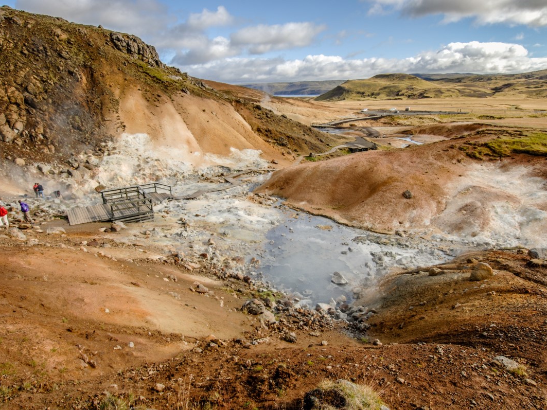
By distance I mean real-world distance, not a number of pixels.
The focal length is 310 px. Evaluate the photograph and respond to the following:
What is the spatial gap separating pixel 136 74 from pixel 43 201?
79.8 ft

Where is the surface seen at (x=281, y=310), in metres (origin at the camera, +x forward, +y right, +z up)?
(15.28, 0.38, -5.15)

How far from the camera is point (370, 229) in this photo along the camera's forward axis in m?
24.2

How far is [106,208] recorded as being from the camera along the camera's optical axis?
974 inches

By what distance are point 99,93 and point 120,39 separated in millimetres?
13147

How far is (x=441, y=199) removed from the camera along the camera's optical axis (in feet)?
84.2

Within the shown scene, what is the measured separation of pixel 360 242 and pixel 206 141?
26.7 metres

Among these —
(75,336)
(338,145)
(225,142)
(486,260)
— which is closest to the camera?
(75,336)

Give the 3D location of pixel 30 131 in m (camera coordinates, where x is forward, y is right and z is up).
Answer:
(29.81, -22.81, 6.85)

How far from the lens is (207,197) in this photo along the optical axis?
98.3 feet

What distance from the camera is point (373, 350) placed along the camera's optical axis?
33.2ft

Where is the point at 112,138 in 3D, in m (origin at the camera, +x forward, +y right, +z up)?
(34.44, -17.50, 7.28)

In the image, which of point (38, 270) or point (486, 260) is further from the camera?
point (486, 260)

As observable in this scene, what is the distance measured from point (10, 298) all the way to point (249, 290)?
9973 mm

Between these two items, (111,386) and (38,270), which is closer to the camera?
(111,386)

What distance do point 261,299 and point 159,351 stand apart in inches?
271

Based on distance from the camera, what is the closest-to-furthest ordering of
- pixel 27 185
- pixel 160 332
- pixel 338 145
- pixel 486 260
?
pixel 160 332
pixel 486 260
pixel 27 185
pixel 338 145

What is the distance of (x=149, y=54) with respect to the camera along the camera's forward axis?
50.0 metres

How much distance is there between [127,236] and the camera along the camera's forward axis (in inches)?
824

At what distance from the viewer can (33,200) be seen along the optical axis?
24.9 meters

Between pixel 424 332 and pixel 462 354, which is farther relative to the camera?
pixel 424 332

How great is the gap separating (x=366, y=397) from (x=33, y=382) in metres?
7.28

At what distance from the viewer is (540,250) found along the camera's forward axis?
15.8m
